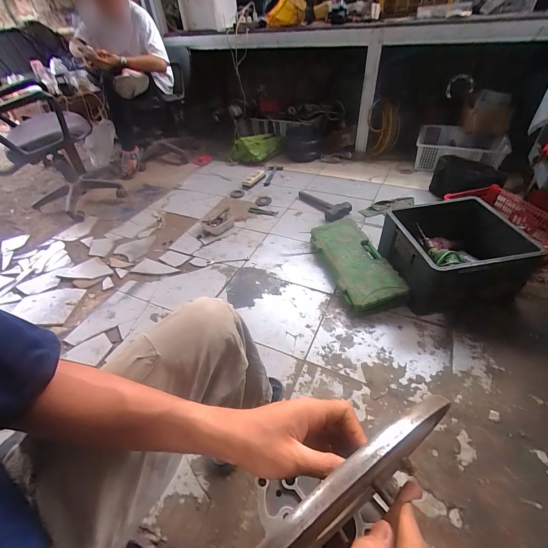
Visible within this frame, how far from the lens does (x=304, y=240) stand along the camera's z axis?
1341mm

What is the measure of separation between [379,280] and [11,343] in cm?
98.2

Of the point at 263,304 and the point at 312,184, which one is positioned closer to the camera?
the point at 263,304

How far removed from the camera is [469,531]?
0.58 m

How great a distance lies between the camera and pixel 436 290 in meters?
0.96

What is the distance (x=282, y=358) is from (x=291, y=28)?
139.3 centimetres

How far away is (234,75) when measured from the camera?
1779 mm

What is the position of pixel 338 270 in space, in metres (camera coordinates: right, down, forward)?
(0.250, -0.013, 1.108)

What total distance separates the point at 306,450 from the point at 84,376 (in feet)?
0.80

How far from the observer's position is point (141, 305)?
108.8 cm

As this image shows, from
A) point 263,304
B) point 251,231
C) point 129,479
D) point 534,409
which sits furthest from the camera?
point 251,231

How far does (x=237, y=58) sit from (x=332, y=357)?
1.73 meters

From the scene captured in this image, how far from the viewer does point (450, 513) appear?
61.0cm

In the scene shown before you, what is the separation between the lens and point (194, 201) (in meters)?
1.63

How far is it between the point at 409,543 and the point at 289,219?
138.6 cm

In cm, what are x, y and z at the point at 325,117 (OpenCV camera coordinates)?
(39.6, -119.5, 220.1)

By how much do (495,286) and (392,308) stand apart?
33.3 cm

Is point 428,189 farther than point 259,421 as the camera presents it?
Yes

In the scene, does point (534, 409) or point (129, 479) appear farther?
point (534, 409)

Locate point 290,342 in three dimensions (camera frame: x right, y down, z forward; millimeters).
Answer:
(54, 226, 944)

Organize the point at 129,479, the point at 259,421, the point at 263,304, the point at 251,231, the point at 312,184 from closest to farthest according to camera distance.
the point at 259,421 < the point at 129,479 < the point at 263,304 < the point at 251,231 < the point at 312,184

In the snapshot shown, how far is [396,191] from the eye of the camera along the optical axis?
1.60m

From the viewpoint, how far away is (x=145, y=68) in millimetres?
1410
